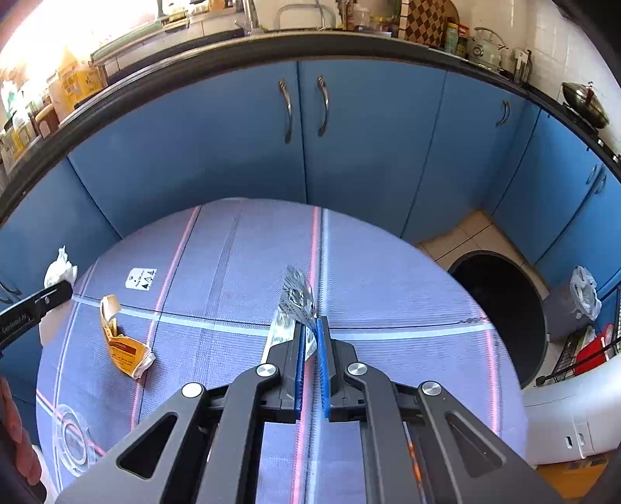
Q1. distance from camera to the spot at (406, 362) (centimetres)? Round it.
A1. 16 cm

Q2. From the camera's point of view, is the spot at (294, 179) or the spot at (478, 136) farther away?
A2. the spot at (478, 136)

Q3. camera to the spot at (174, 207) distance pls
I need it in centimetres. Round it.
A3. 35 cm

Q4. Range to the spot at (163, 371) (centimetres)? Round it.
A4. 16 cm

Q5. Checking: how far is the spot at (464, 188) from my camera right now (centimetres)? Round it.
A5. 78 cm

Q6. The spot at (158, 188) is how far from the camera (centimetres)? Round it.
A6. 31 cm

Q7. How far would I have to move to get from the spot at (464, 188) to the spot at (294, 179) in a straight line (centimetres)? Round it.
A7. 74 cm

